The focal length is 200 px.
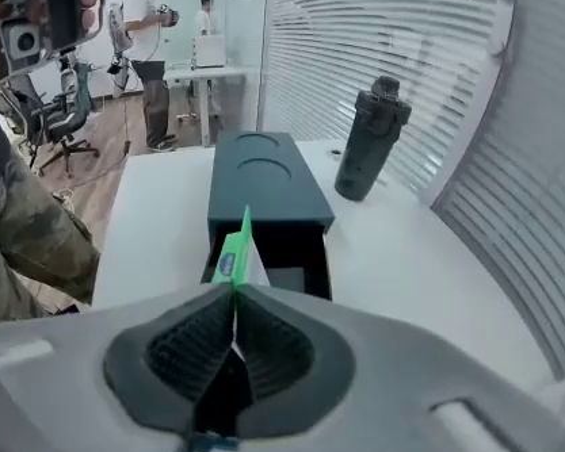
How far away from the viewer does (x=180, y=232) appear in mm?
284

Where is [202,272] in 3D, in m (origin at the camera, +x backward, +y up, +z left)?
(-0.255, -0.064, 0.100)

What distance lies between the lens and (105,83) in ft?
6.749

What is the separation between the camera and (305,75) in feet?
2.361

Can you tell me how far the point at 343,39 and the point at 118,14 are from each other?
5.684 feet

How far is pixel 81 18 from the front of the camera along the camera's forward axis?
2.25 inches

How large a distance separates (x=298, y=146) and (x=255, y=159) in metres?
0.240

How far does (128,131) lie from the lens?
1.792 metres

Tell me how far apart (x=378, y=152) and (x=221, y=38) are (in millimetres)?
1839

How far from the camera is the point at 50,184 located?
1.067 meters

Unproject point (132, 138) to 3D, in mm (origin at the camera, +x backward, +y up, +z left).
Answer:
(-1708, 927, 1638)

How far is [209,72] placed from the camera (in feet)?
4.158

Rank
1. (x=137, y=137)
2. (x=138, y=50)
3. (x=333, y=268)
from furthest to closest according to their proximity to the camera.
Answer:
(x=137, y=137) → (x=138, y=50) → (x=333, y=268)

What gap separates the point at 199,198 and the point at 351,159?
0.277m

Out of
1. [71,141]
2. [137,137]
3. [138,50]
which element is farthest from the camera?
[137,137]

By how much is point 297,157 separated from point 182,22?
3.749 metres

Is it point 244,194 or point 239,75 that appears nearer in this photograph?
point 244,194

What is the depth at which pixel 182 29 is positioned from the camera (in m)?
2.027

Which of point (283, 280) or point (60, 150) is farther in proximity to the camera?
point (60, 150)

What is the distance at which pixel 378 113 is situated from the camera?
27.2 cm

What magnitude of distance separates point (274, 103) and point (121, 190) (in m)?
1.024

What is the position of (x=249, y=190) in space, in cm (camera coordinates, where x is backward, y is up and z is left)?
(-26.5, 4.7, 4.2)

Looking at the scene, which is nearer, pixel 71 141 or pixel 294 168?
pixel 294 168
